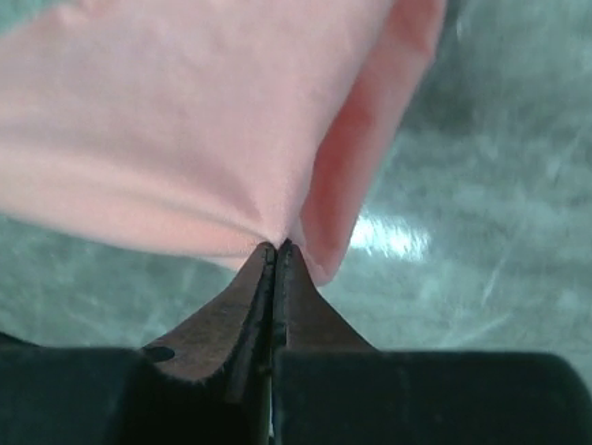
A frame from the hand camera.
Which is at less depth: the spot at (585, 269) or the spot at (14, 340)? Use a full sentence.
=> Between the spot at (585, 269) and the spot at (14, 340), the one closer to the camera is the spot at (585, 269).
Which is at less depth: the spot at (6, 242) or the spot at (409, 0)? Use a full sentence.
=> Between the spot at (6, 242) and the spot at (409, 0), the one closer to the camera is the spot at (409, 0).
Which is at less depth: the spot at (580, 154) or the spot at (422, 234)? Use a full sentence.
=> Between the spot at (580, 154) and the spot at (422, 234), the one closer to the camera is the spot at (580, 154).
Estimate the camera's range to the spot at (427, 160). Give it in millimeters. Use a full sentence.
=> The spot at (427, 160) has a depth from the camera of 277 mm.
